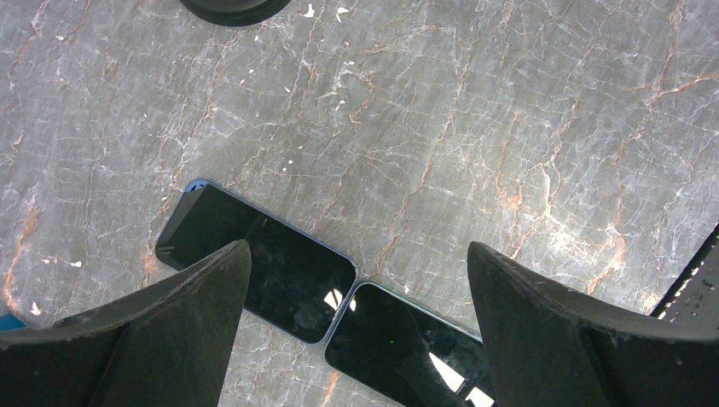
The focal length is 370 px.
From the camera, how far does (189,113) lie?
0.289 meters

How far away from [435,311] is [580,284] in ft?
0.371

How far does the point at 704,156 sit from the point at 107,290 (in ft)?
1.553

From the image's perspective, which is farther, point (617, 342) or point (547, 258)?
point (547, 258)

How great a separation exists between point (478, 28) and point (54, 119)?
34.0cm

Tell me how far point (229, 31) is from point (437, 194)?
0.206 meters

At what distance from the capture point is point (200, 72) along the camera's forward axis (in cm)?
28.9

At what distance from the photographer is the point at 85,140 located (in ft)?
0.953

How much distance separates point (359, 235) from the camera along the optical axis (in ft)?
0.929

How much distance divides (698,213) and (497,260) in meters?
0.269

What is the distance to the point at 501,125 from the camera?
0.282 meters

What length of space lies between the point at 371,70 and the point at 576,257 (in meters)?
0.213

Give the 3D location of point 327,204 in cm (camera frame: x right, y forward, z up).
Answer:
(-2.5, 28.4, -0.1)

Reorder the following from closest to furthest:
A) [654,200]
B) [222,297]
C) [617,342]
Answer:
1. [617,342]
2. [222,297]
3. [654,200]

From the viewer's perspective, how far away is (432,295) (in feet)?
0.921

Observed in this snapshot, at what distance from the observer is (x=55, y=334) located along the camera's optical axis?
0.207 feet

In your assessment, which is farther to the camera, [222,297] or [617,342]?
[222,297]

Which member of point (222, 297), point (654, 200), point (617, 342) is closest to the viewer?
point (617, 342)

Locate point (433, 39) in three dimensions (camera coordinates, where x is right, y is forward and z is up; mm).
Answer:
(58, 285, 127)

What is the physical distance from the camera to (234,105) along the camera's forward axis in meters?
0.288

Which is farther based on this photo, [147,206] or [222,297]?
[147,206]

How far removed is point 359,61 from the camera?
0.286m

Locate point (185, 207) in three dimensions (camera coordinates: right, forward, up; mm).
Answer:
(-133, 283, -3)
